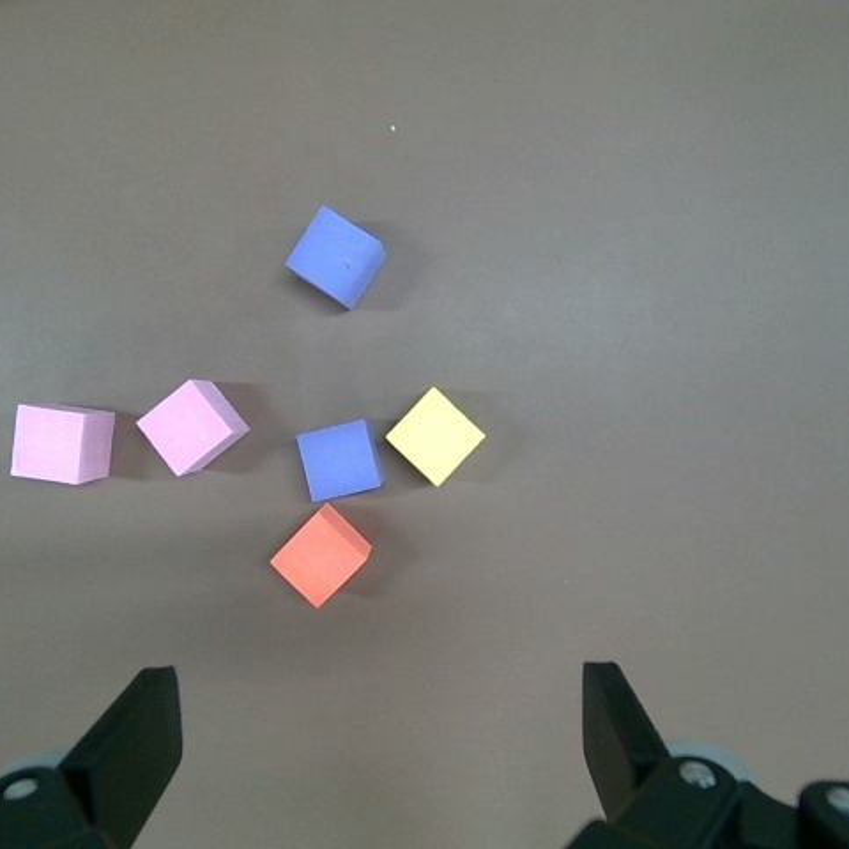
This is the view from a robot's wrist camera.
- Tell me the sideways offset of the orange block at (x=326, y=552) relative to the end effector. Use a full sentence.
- The arm's lateral step to align the jaws with the orange block at (x=326, y=552) is 71 mm to the left.
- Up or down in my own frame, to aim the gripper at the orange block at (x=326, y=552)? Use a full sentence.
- In the gripper frame, the vertical direction toward the orange block at (x=326, y=552) is down.
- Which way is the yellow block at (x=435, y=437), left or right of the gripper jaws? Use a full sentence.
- The yellow block at (x=435, y=437) lies to the gripper's right.
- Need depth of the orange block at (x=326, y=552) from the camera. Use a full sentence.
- The range from the camera to the orange block at (x=326, y=552) is 588 mm.
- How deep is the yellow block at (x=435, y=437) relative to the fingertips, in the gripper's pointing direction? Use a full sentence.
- The yellow block at (x=435, y=437) lies ahead of the gripper tips, along the gripper axis, by 421 mm.
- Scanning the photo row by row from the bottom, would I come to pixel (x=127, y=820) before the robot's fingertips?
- Yes.
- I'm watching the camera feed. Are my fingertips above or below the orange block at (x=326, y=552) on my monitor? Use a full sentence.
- The fingertips appear below the orange block at (x=326, y=552) in the photo.
